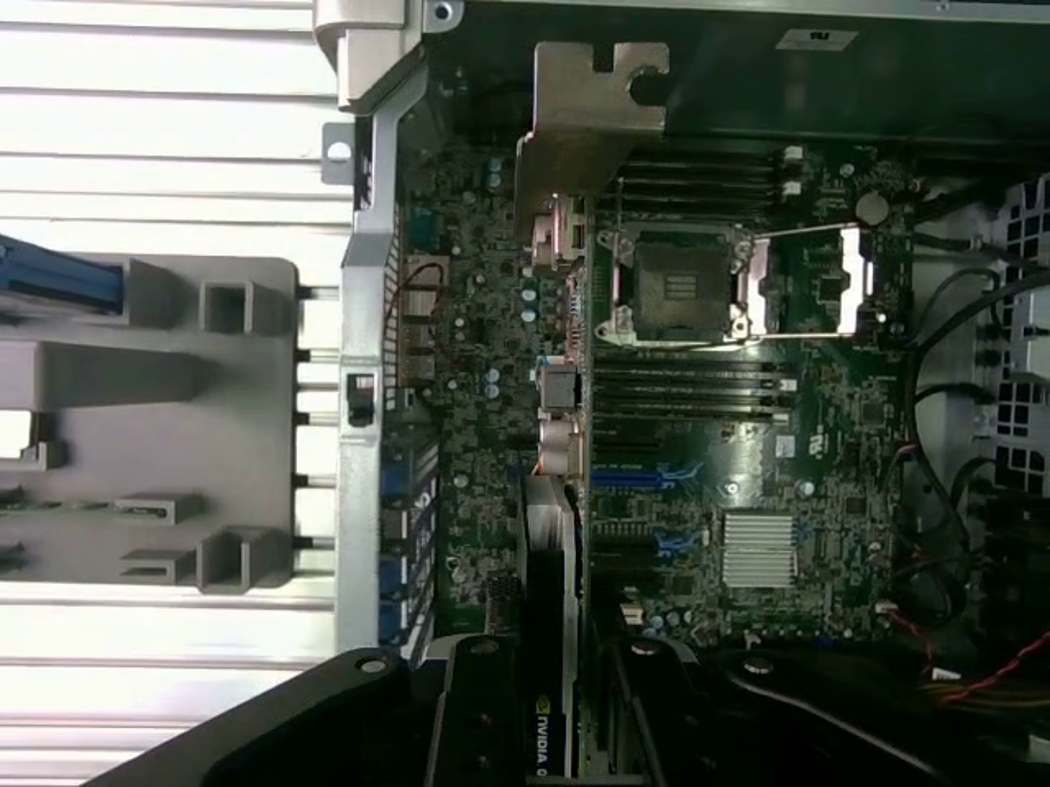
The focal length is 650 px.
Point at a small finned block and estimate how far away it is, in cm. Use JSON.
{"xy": [758, 546], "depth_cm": 39.2}
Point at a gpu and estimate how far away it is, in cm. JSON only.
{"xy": [553, 543], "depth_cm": 13.7}
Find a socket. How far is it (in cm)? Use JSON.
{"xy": [681, 287], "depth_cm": 38.8}
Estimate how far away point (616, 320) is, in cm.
38.8
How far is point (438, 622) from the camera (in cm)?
39.6
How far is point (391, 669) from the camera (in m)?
0.097
